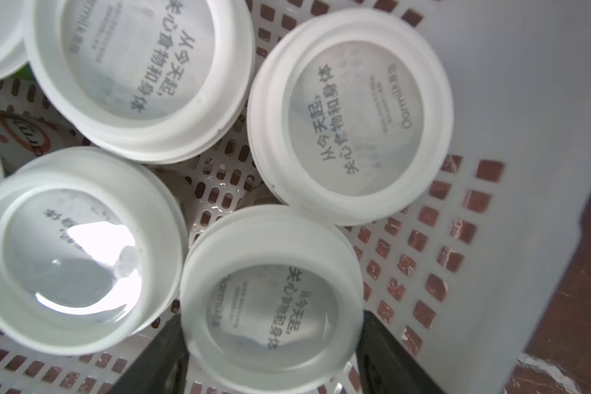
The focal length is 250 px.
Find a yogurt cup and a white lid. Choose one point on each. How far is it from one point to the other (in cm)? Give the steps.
Yogurt cup: at (75, 240), depth ≈ 9.3 cm
White lid: at (350, 109), depth ≈ 8.6 cm
Difference in the image plane ≈ 11.1 cm
Depth difference = 9.3 − 8.6 = 0.7 cm
Straight-line distance = √(difference in the image plane² + depth difference²) = √(11.1² + 0.7²) = 11.1 cm
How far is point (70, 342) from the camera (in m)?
0.09
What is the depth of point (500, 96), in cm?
8.2
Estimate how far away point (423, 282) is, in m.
0.09
